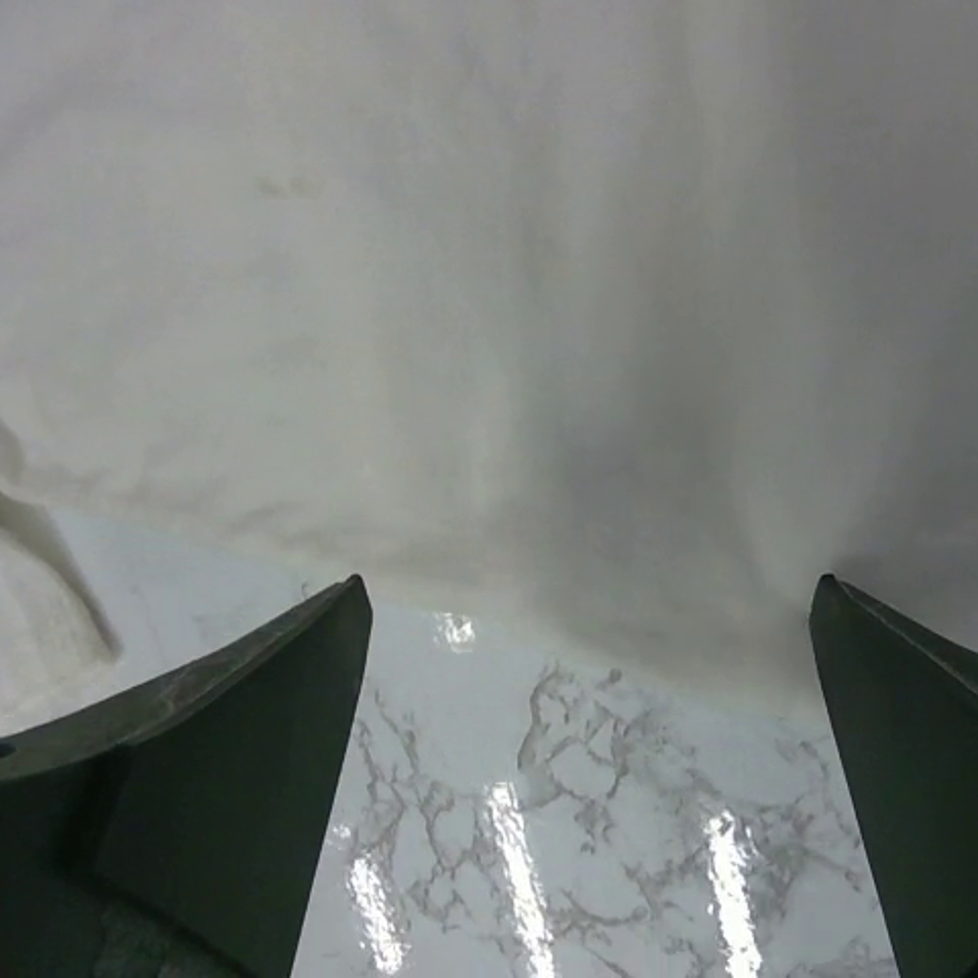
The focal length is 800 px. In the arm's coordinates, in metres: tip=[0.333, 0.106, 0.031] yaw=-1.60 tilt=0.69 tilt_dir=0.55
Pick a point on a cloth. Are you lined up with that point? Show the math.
Cloth: pixel (595, 324)
Where the gripper would land if lowered straight down: (630, 562)
Error right in the image ≈ -0.007 m
Error up in the image ≈ 0.049 m
Image right, in the arm's axes = (cos(yaw), sin(yaw)) = (cos(-1.60), sin(-1.60)) = (-0.029, -1.000)
Image up, in the arm's axes = (-sin(yaw), cos(yaw)) = (1.000, -0.029)
Move = error right × image right + error up × image up = -0.007 × (-0.029, -1.000) + 0.049 × (1.000, -0.029) = (0.049, 0.006) m
New position = tip + move = (0.333, 0.106) + (0.049, 0.006) = (0.382, 0.112) m
Distance to move = √(0.049² + 0.006²) = 0.049 m
Lined up (within 0.02 m)? 0.049 ≥ 0.02, so no
